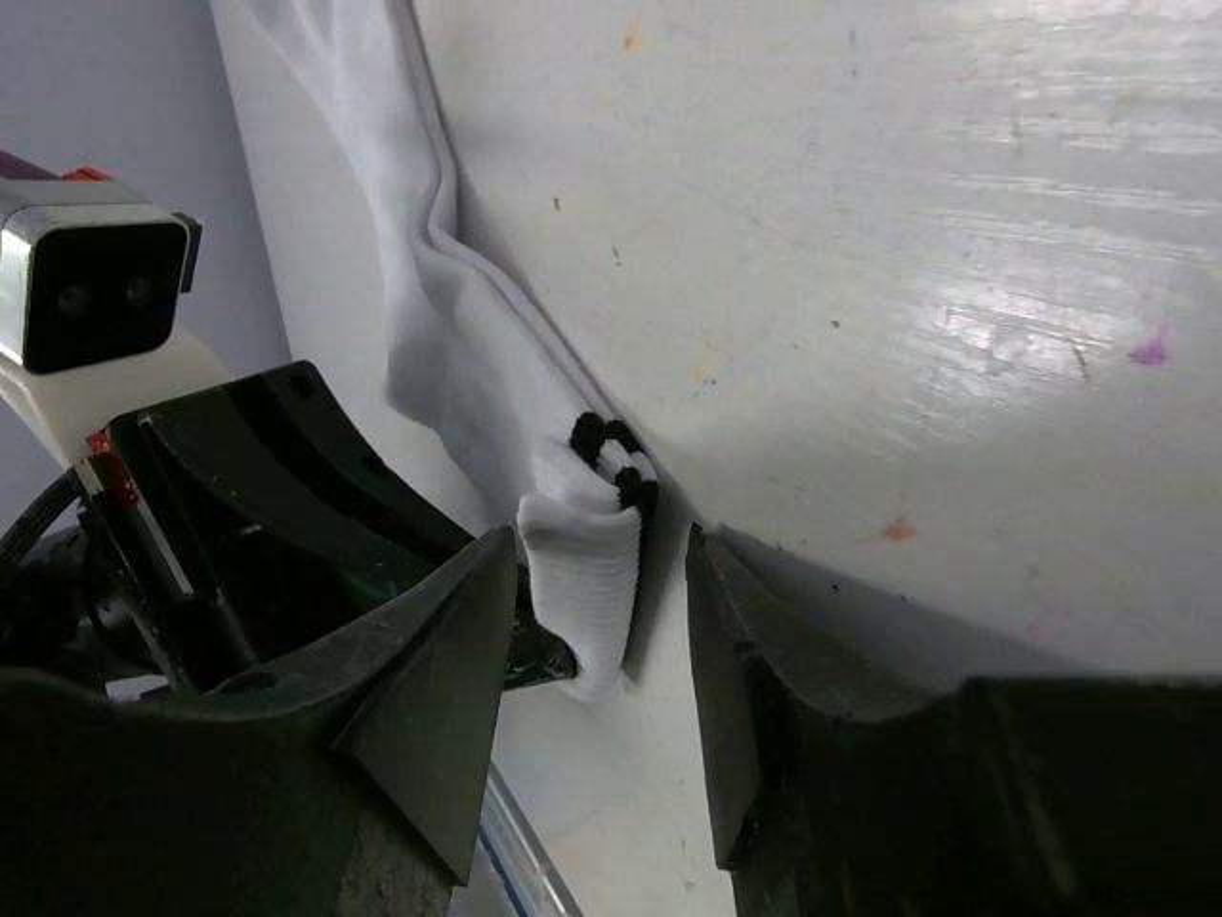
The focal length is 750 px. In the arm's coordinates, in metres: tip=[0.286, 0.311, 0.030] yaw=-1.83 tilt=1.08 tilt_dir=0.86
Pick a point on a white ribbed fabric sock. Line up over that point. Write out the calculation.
White ribbed fabric sock: pixel (482, 367)
Spot straight below the gripper: (617, 541)
Offset right in the image ≈ -0.083 m
Offset up in the image ≈ 0.009 m
Image right, in the arm's axes = (cos(yaw), sin(yaw)) = (cos(-1.83), sin(-1.83)) = (-0.256, -0.967)
Image up, in the arm's axes = (-sin(yaw), cos(yaw)) = (0.967, -0.256)
Move = offset right · image right + offset up · image up = -0.083 · (-0.256, -0.967) + 0.009 · (0.967, -0.256) = (0.030, 0.078) m
Goal = tip + move = (0.286, 0.311) + (0.030, 0.078) = (0.316, 0.389) m
Distance to move = √(0.030² + 0.078²) = 0.084 m
Lined up before moving (within 0.02 m)? 0.084 ≥ 0.02, so no
